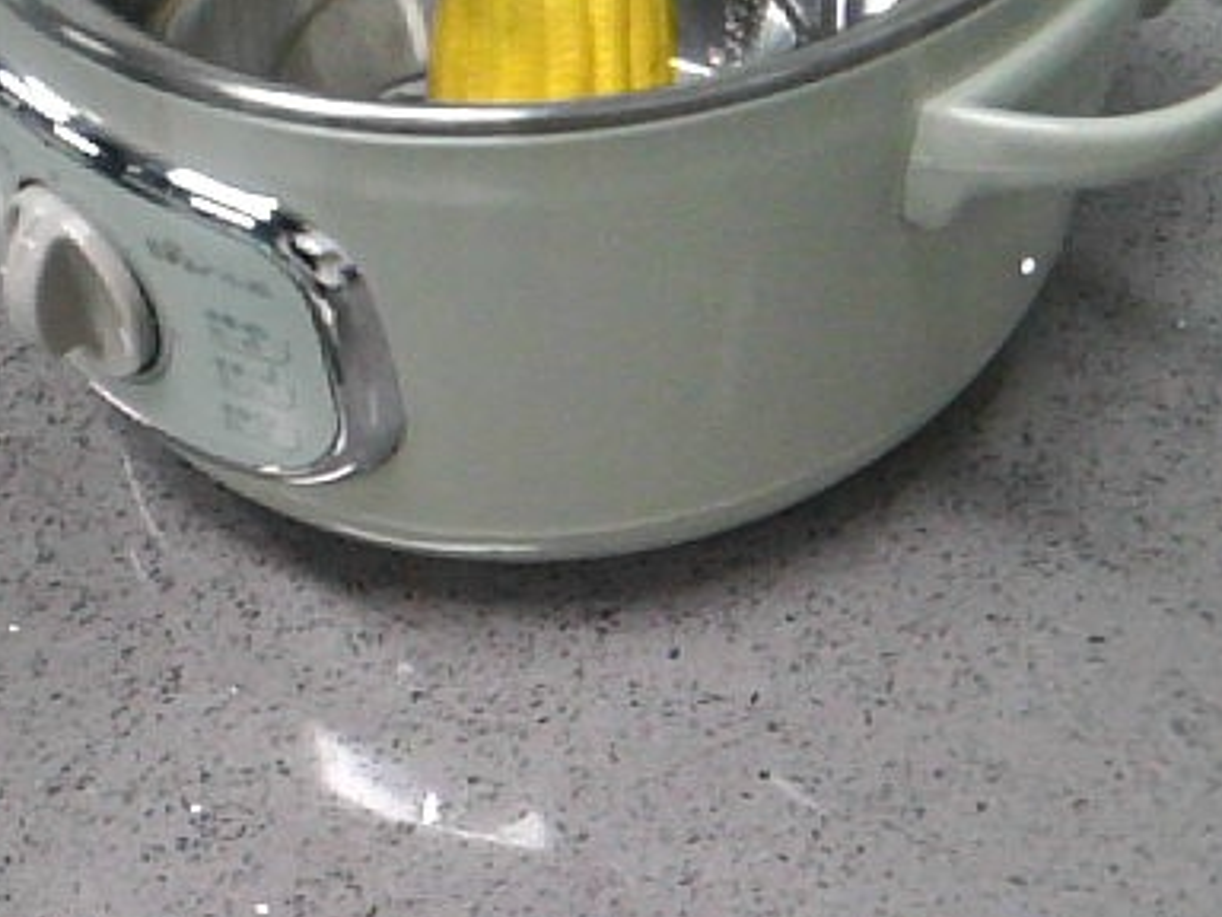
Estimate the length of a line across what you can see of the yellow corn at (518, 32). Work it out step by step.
Physical size ≈ 5.0 cm
Edges: (434, 42), (674, 14)
Apparent size = √((674 − 434)² + (42 − 14)²) = 242 px
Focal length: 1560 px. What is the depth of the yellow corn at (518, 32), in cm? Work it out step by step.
Depth = focal length × physical size / apparent size = 1560 × 5.0 / 242 = 32.2 cm
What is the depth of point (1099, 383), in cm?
37.3
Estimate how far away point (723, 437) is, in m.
0.301
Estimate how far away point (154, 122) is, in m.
0.259
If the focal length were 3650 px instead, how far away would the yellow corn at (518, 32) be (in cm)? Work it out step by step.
Depth = focal length × physical size / apparent size = 3650 × 5.0 / 242 = 75.4 cm
